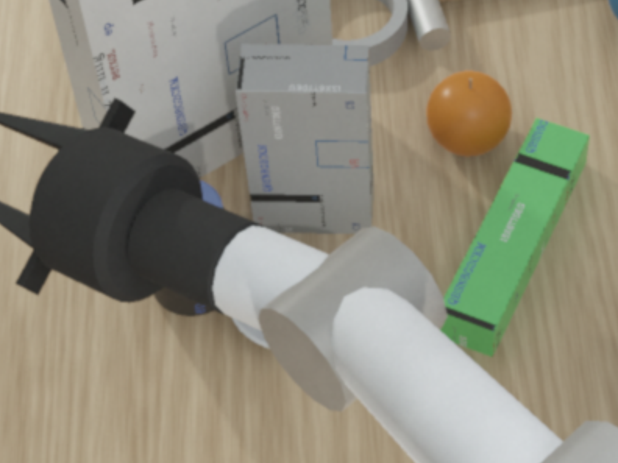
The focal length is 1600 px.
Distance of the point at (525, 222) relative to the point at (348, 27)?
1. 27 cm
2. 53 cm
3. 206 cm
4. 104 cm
1. 27 cm
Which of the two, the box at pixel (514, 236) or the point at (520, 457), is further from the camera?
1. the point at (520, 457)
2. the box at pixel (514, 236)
2. the box at pixel (514, 236)
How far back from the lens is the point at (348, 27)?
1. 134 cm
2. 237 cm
1. 134 cm
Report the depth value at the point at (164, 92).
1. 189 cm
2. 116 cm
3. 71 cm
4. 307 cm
2. 116 cm
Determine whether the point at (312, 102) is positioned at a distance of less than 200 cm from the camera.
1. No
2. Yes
2. Yes
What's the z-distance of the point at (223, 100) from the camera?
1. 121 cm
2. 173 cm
1. 121 cm
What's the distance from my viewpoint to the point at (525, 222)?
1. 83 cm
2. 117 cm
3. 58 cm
2. 117 cm
